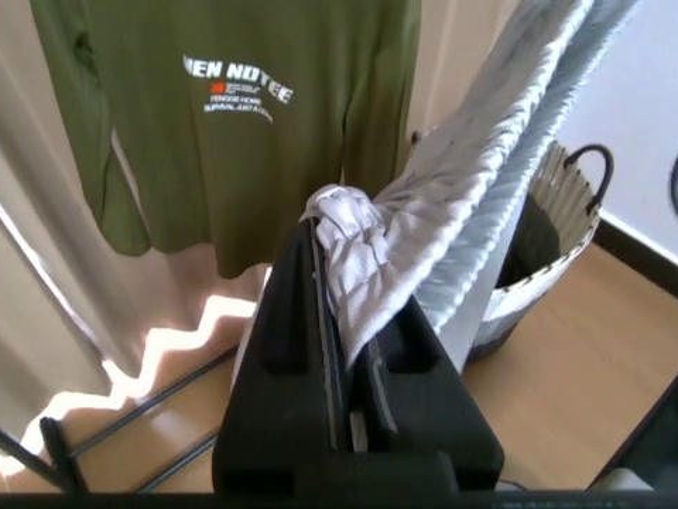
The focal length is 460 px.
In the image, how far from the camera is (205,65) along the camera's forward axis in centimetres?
52.7

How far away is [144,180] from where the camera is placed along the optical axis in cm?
68.5

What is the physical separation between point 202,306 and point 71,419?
406 mm

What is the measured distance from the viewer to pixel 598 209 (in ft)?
2.938

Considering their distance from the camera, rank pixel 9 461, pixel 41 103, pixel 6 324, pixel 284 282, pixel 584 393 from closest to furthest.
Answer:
pixel 284 282 → pixel 41 103 → pixel 6 324 → pixel 9 461 → pixel 584 393

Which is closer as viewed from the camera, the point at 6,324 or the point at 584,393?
the point at 6,324

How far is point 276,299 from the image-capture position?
0.097 meters

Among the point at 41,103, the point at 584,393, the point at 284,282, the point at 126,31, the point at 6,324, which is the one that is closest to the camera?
the point at 284,282

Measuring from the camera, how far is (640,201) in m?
1.383

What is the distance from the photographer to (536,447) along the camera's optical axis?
1070 mm

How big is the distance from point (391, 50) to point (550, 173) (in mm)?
734

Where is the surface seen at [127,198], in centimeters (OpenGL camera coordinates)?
(-34.8, 9.2, -73.0)

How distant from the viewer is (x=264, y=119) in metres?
0.590

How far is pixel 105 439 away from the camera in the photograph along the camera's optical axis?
1.017 meters

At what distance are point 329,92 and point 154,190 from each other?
33.4cm

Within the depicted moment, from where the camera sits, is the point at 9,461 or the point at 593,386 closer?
the point at 9,461

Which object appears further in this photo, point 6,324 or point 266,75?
point 6,324

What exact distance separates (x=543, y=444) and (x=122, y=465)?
0.938 meters

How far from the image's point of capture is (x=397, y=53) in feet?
1.589

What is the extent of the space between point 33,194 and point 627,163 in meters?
1.448

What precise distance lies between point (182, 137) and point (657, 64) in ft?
3.890

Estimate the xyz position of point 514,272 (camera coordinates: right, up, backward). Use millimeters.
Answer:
(450, -46, -1258)

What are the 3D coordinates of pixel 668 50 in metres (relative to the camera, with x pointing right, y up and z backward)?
(0.773, 0.483, -1.176)
